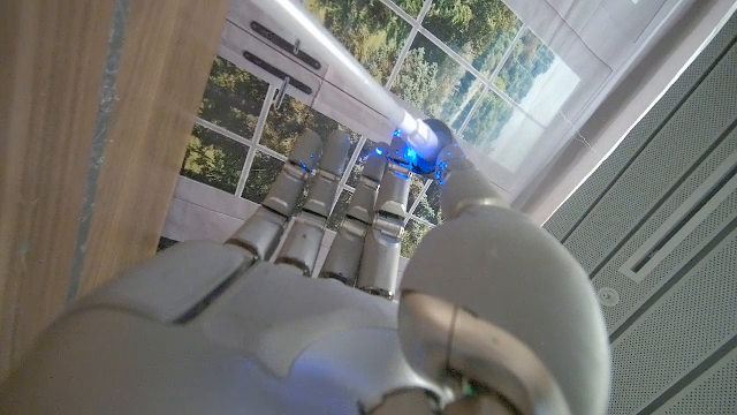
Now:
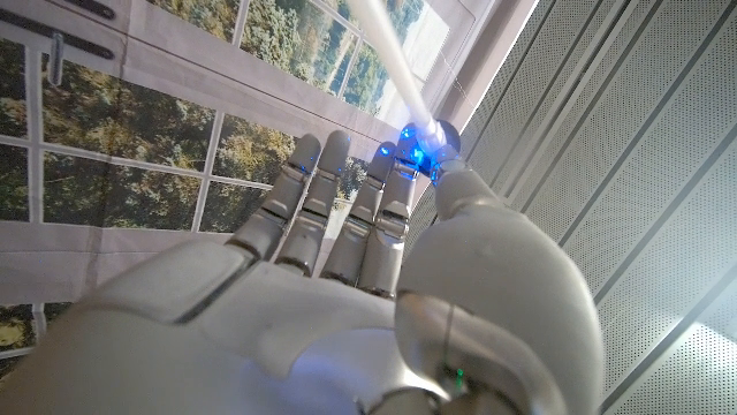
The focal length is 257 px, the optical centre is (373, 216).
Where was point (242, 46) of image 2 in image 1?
[391, 89]
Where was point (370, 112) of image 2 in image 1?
[483, 150]
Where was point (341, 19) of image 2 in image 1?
[473, 70]
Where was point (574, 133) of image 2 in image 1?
out of view
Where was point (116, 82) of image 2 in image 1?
[307, 109]
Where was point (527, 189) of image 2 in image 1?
[668, 267]
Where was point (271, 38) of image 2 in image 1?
[413, 84]
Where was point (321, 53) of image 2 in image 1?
[451, 97]
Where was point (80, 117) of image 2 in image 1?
[281, 130]
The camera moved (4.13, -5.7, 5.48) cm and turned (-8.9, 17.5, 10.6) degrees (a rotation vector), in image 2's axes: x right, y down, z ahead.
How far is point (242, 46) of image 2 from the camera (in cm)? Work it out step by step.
Match in image 1: (391, 89)
Lens distortion: small, but non-square pixels can throw off triangulation
Depth ≈ 40.8 cm
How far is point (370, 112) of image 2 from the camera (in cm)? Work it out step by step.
Match in image 1: (483, 150)
Lens distortion: small, but non-square pixels can throw off triangulation
Depth ≈ 58.5 cm
